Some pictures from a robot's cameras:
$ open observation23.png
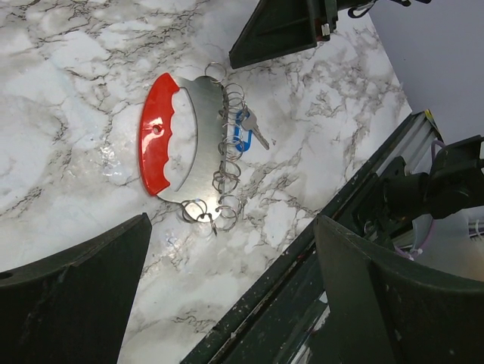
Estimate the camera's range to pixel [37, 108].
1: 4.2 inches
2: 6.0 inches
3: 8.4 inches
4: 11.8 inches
3
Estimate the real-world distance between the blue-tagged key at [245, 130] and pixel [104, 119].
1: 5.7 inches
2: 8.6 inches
1
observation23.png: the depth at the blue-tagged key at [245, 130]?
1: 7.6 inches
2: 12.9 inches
2
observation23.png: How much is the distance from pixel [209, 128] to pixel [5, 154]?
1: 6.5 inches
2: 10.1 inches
1
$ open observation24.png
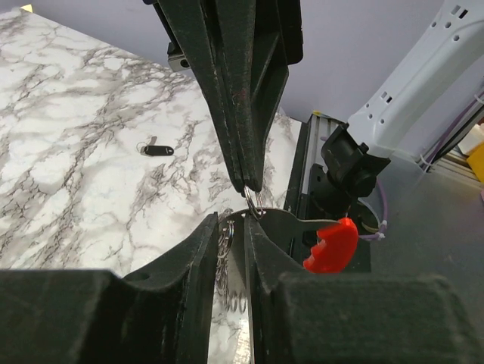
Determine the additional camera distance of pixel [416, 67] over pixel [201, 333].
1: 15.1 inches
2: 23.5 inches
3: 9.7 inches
3
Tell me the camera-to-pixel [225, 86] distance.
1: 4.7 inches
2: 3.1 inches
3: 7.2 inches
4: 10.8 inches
1
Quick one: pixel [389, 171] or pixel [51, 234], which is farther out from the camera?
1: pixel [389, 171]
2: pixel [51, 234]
1
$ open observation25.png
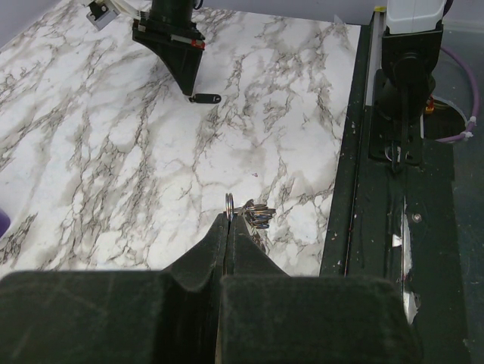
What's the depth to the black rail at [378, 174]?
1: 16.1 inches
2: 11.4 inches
1
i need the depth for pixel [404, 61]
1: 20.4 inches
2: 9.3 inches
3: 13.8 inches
3
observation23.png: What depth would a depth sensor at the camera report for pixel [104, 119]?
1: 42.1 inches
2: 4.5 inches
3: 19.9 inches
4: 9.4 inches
4
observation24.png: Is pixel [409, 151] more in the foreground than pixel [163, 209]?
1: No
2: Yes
1
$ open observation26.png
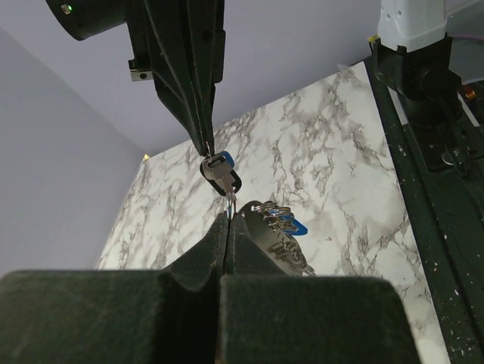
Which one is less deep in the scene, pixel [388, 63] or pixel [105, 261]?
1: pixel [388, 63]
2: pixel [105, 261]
1
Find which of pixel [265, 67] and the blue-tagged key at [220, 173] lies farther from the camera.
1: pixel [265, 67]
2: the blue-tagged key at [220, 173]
1
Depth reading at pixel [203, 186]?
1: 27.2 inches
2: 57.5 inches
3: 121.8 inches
1
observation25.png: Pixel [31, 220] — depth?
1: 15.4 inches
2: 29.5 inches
1
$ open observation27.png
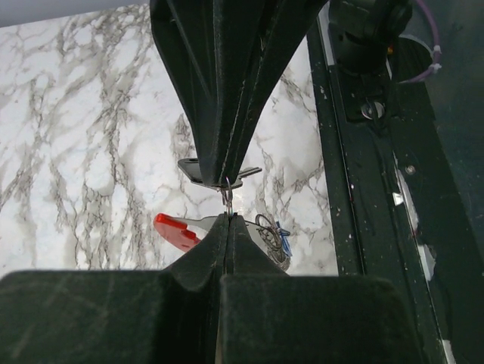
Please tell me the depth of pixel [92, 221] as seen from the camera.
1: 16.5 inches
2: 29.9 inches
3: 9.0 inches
1
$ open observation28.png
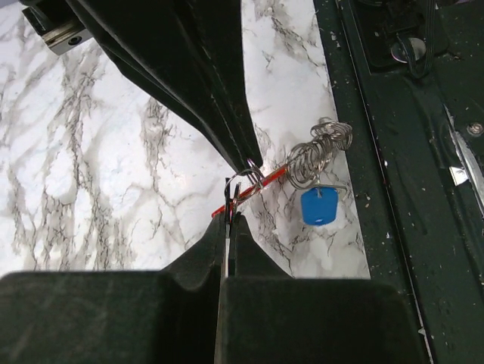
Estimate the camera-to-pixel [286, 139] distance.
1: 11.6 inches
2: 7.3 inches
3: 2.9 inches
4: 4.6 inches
1
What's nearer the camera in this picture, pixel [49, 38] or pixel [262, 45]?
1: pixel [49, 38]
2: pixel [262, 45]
1
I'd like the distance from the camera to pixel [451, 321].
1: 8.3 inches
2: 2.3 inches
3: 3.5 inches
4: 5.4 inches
1
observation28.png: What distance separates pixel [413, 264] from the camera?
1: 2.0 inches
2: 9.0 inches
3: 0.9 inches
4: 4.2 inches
2
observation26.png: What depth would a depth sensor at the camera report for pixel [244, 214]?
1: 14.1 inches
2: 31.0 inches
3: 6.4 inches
3
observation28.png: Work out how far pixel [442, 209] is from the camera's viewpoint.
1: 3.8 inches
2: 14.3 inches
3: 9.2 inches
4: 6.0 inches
3
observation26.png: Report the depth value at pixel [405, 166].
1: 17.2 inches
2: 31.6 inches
1
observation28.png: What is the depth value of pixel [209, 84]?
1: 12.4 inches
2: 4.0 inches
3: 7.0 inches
2
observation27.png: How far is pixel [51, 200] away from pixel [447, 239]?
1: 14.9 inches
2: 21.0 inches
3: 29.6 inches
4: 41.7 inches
2
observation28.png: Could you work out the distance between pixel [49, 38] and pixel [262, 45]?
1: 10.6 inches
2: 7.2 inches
1
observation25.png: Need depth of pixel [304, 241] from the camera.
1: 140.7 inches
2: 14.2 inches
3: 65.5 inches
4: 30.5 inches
2
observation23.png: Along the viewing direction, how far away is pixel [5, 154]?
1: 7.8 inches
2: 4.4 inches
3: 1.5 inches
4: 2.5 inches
1
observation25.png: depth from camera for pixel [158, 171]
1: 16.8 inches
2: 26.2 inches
1
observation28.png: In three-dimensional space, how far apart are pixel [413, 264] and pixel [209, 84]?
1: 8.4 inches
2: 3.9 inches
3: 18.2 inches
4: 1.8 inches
1
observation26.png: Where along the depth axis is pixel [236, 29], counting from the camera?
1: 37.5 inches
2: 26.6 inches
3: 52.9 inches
2
